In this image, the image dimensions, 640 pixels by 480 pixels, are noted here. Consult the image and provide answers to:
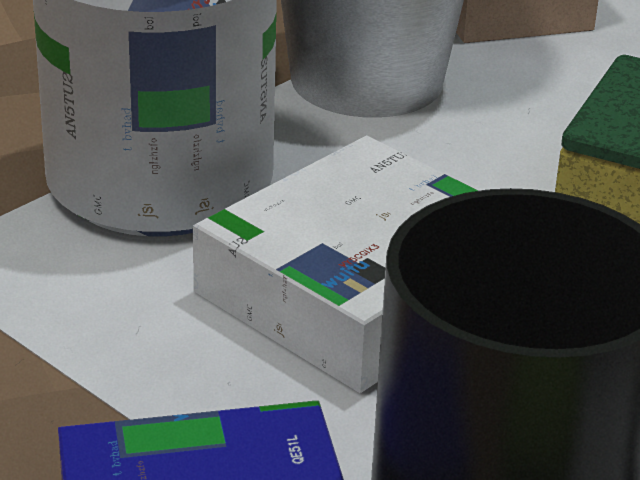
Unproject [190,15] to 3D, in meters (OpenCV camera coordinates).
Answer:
(-0.041, -0.072, 0.522)

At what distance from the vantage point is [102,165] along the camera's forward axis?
55.4cm

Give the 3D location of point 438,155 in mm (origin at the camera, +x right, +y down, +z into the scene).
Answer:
(45, -32, 626)

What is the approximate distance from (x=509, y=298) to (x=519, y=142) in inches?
7.72

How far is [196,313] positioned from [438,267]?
0.412ft

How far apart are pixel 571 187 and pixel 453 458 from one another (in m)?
0.20

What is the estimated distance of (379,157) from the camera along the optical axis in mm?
569

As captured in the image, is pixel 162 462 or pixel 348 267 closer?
pixel 162 462

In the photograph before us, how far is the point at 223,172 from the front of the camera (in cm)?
56.1

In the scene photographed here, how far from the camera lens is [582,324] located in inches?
17.57

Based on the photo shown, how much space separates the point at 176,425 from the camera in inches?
17.54

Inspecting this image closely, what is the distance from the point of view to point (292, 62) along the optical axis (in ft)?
2.16

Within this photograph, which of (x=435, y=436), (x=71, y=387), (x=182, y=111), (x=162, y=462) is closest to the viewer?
(x=435, y=436)

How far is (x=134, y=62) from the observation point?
52.9 centimetres

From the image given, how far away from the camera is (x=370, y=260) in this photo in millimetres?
516

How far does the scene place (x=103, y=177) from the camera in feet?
1.82

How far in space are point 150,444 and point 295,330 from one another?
8.9 cm

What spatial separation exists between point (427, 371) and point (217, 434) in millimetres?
78

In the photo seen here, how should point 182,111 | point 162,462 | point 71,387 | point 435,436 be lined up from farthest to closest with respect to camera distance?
1. point 182,111
2. point 71,387
3. point 162,462
4. point 435,436

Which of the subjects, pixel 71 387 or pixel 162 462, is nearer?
pixel 162 462

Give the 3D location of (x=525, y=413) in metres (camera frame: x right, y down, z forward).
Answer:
(0.048, 0.041, 0.383)

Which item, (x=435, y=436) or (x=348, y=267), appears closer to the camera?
(x=435, y=436)

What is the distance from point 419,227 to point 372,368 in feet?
0.31
